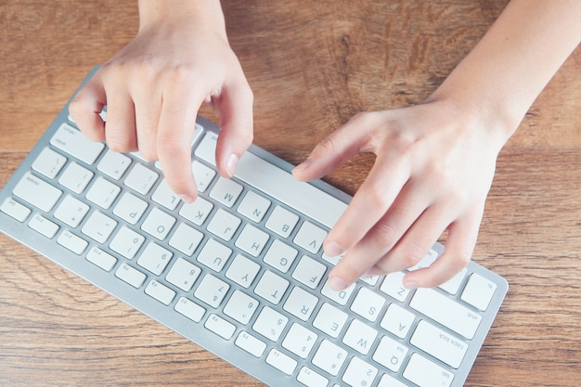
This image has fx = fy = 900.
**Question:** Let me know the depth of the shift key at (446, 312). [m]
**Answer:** 0.512

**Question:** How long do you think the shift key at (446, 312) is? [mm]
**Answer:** 41

